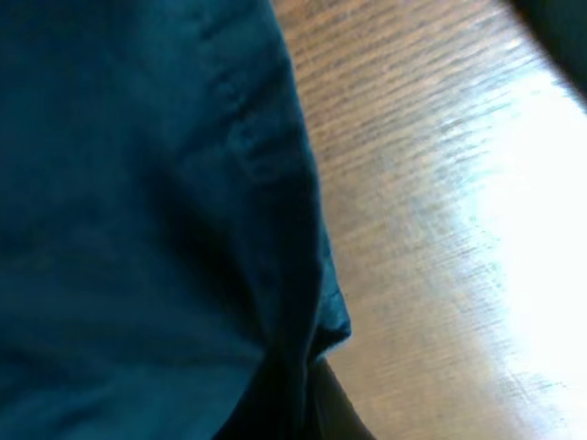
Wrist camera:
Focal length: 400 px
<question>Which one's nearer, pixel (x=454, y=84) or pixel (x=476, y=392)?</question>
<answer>Pixel (x=454, y=84).</answer>
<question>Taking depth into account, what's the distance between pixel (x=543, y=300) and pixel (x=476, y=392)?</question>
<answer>4 cm.</answer>
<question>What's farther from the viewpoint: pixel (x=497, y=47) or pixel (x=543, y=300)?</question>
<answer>Pixel (x=543, y=300).</answer>
